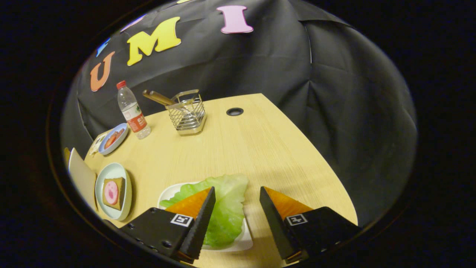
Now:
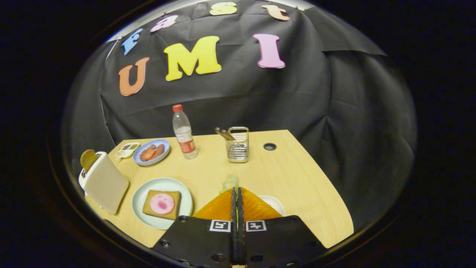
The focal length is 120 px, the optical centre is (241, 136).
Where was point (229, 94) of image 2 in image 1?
[190, 64]
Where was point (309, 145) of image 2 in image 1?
[293, 114]
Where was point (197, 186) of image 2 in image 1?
[142, 168]
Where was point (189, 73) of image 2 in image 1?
[148, 53]
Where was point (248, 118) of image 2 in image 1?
[214, 86]
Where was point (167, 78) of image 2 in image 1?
[128, 63]
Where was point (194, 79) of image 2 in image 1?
[154, 57]
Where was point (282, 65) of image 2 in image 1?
[250, 30]
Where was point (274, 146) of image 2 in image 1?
[241, 111]
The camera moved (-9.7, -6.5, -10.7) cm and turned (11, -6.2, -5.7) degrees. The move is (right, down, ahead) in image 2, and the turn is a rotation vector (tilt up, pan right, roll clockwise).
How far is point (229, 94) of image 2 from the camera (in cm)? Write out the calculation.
Same point in image 1: (190, 64)
Lens distortion: too large to triangulate
Estimated depth ≈ 66.5 cm
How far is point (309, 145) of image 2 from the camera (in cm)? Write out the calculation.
Same point in image 1: (293, 114)
Lens distortion: too large to triangulate
Estimated depth ≈ 79.8 cm
